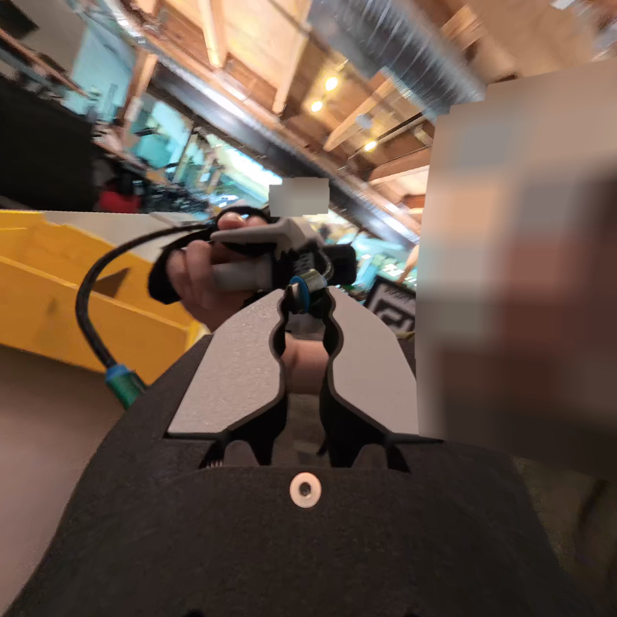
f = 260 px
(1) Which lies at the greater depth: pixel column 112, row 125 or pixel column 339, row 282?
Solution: Pixel column 112, row 125.
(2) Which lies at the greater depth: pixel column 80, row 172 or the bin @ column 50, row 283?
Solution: Pixel column 80, row 172.
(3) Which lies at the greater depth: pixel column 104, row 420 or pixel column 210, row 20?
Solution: Pixel column 210, row 20.
